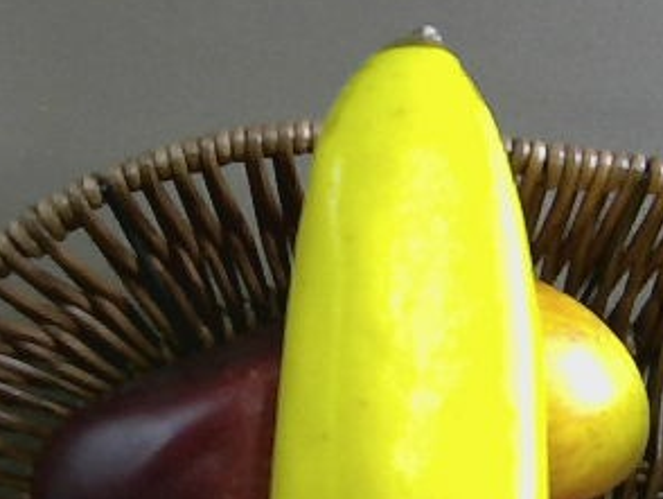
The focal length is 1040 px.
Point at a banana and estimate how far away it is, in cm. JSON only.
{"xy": [407, 488], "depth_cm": 11.9}
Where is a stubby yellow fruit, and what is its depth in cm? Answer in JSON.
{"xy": [598, 405], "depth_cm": 19.7}
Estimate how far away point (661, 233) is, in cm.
22.0
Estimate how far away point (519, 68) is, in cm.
25.6
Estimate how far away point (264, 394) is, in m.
0.187
